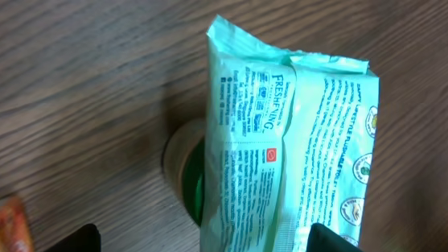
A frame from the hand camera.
How long is a straight line from the fingertips to the pale green packet at pixel [293, 101]? -> About 6.1 centimeters
